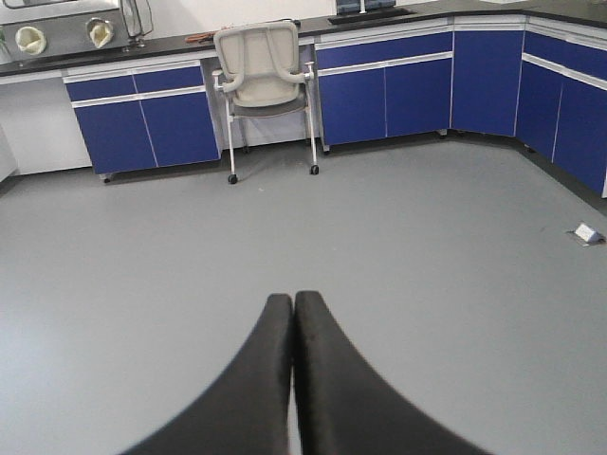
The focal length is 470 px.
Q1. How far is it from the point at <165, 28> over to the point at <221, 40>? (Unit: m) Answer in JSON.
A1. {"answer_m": 0.99}

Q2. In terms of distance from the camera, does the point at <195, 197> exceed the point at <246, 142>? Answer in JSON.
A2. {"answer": false}

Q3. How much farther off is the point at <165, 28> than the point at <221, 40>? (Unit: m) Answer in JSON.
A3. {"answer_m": 0.78}

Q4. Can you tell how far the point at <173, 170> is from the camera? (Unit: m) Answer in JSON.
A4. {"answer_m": 3.03}

